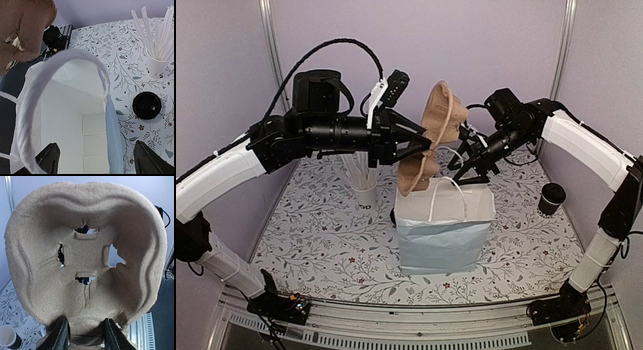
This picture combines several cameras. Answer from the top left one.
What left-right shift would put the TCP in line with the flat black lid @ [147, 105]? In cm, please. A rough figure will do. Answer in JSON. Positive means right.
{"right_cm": 17}
